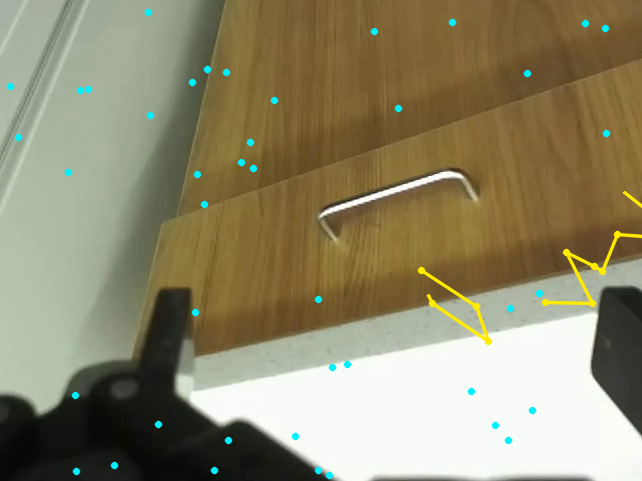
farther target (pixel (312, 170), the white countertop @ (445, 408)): pixel (312, 170)
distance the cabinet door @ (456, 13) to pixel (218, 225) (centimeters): 28
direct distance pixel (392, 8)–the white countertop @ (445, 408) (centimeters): 39
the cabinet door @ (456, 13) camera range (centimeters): 65
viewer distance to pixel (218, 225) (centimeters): 63
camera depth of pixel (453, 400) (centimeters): 49
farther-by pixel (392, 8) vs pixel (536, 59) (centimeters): 14
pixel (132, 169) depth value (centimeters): 78
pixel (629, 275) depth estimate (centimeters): 41
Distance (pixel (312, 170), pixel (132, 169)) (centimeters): 26
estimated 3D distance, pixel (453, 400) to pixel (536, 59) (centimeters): 26
